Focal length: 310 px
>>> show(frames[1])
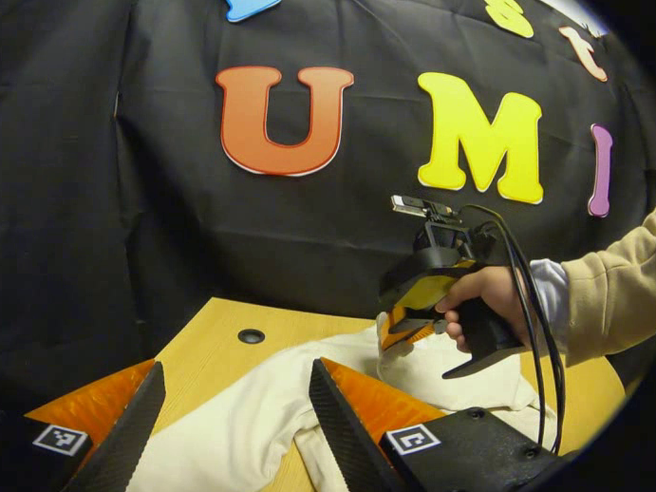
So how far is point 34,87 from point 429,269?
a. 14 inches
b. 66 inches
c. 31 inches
c.
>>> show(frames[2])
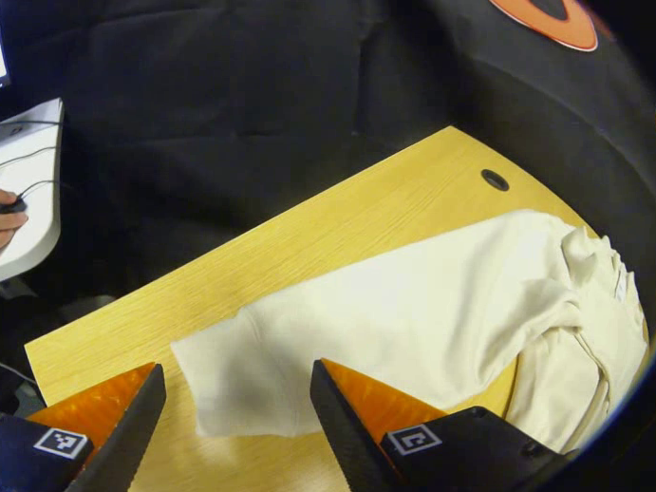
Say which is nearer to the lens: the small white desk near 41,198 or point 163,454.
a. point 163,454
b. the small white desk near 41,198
a.
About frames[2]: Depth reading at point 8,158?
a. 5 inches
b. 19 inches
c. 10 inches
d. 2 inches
c.
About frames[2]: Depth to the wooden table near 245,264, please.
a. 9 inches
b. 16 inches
a.
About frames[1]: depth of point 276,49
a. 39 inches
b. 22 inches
b.
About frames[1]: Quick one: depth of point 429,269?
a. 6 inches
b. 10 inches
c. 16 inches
b.
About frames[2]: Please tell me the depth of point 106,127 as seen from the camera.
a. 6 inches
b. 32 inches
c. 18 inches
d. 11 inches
c.
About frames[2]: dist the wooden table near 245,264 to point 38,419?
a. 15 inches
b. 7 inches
b.
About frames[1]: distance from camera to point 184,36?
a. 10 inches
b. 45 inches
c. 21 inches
c.
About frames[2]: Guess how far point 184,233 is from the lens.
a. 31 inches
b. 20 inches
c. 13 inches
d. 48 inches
a.
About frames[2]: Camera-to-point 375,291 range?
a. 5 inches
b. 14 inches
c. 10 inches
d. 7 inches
c.
